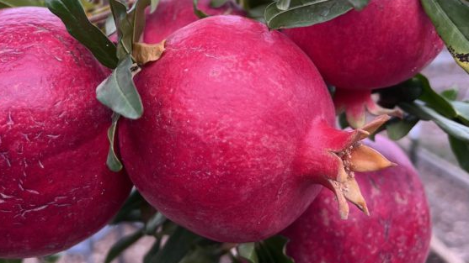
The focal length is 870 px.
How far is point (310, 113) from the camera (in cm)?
33.4
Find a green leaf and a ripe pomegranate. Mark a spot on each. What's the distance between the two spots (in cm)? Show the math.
Green leaf: at (77, 21), depth ≈ 33.7 cm
Ripe pomegranate: at (237, 134), depth ≈ 31.9 cm
Difference in the image plane ≈ 7.5 cm
Depth difference = 33.7 - 31.9 = 1.8 cm
Total distance = sqrt(difference in the image plane^2 + depth difference^2) = sqrt(7.5^2 + 1.8^2) = 7.7 cm
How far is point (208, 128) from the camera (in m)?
0.320
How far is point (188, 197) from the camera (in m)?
0.329
